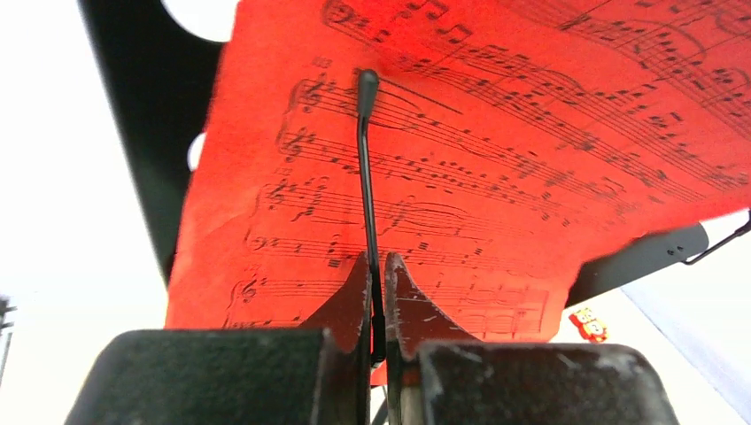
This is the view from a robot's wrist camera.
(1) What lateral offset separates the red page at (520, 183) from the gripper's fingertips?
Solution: 6.1 centimeters right.
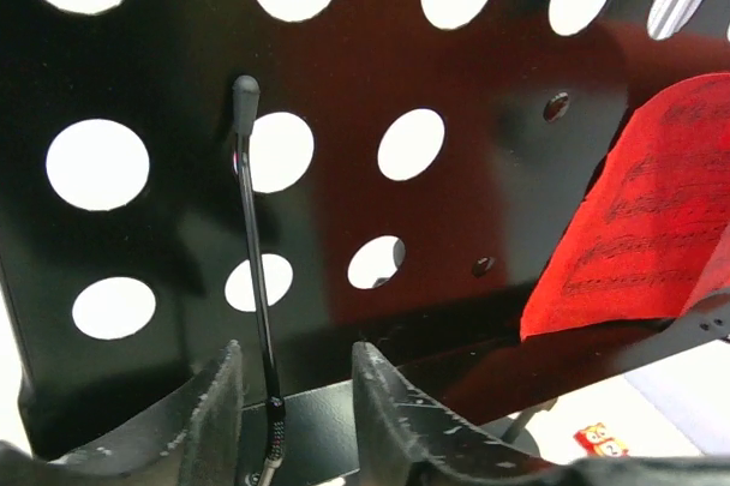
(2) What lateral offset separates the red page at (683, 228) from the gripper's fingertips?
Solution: 18.0 centimeters right.
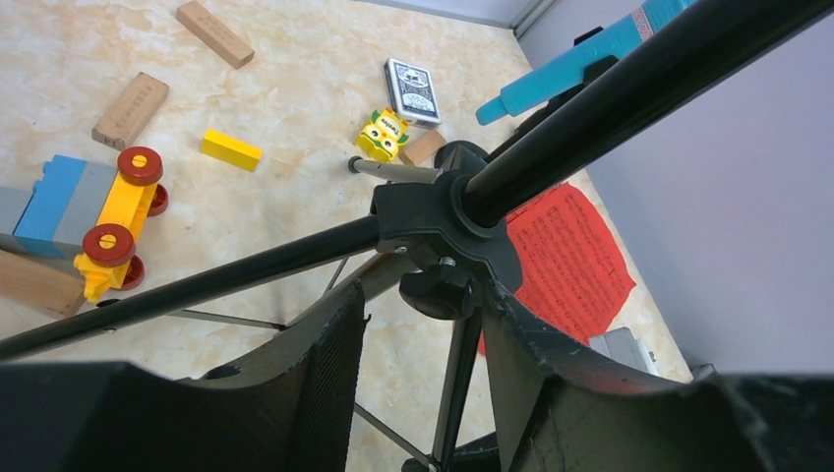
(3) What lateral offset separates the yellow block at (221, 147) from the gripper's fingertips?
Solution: 18.2 centimeters left.
